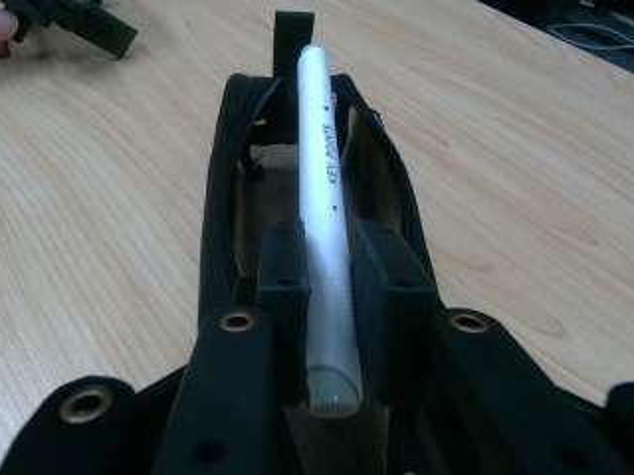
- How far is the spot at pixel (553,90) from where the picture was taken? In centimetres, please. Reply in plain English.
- About 33.0 cm from the camera.
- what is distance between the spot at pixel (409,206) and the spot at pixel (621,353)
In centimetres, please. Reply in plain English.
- Just about 12.9 cm.
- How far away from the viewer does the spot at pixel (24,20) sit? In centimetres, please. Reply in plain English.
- I'd say 26.7 cm.
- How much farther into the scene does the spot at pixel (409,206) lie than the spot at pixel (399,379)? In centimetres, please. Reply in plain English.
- Roughly 7.2 cm.
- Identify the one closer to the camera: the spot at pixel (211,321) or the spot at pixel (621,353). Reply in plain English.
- The spot at pixel (211,321) is closer.
